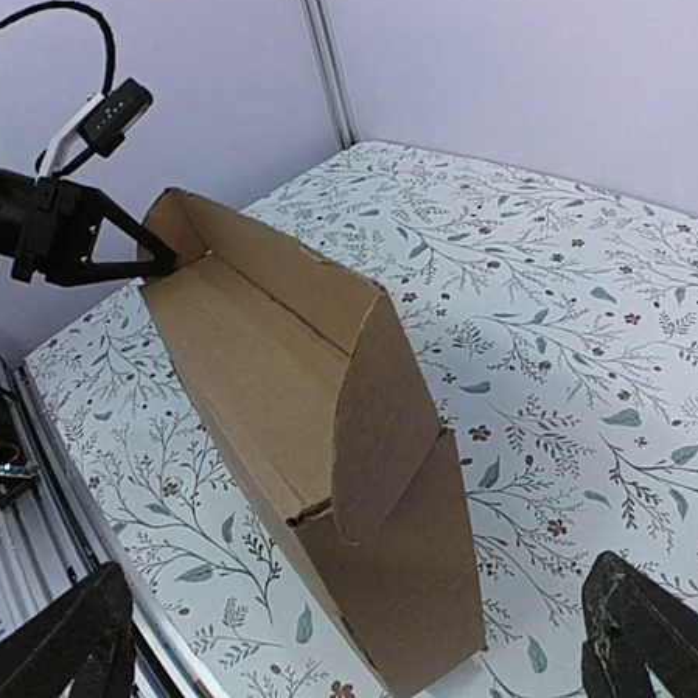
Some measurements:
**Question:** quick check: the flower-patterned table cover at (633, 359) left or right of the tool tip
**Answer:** right

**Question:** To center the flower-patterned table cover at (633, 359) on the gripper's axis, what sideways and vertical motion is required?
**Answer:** 0.256 m right, then 0.125 m down

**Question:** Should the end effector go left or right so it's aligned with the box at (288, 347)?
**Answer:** left

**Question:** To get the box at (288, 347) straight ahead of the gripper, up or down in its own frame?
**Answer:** down

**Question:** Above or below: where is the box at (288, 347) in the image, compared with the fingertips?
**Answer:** above

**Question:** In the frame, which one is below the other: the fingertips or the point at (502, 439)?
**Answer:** the fingertips

